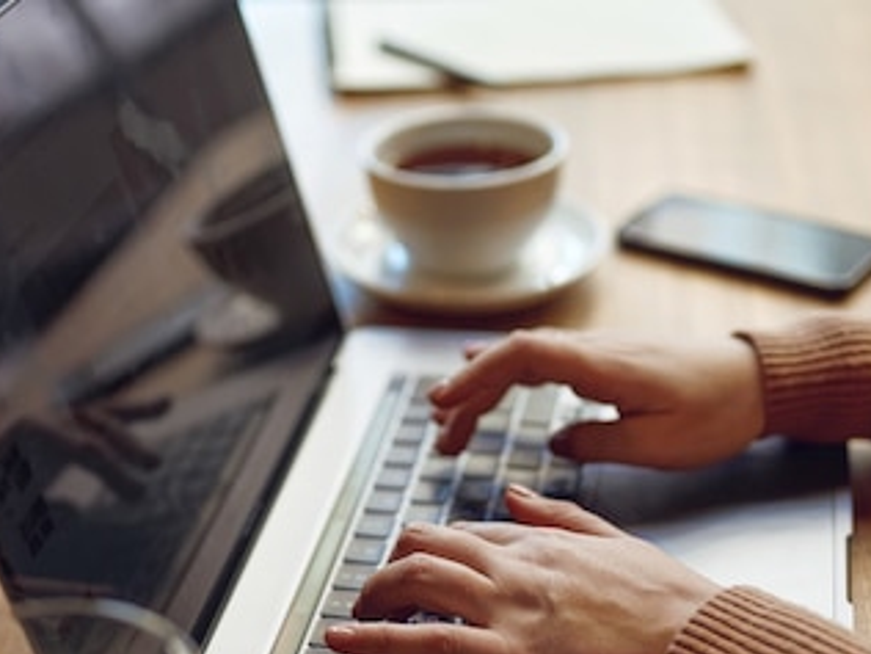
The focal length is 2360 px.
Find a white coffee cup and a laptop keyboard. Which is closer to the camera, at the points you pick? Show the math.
White coffee cup: at (464, 186), depth ≈ 125.4 cm
Laptop keyboard: at (365, 545), depth ≈ 110.6 cm
Compare the depths: 110.6 < 125.4
Answer: laptop keyboard
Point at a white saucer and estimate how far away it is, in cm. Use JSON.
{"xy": [472, 296], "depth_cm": 127.7}
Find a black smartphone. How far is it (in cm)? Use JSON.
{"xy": [756, 244], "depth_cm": 131.6}
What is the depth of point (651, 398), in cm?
113.8
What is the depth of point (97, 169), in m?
1.073
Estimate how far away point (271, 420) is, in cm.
116.7
